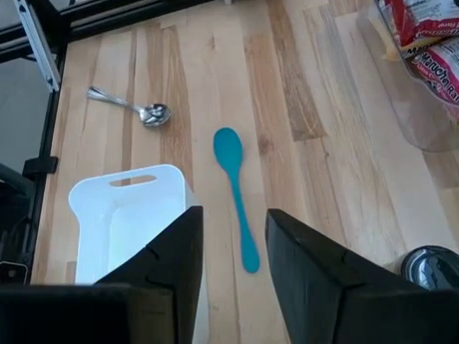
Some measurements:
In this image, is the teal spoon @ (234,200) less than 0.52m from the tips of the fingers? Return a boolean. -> true
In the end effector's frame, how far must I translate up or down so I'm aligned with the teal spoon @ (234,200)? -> down by 0.122m
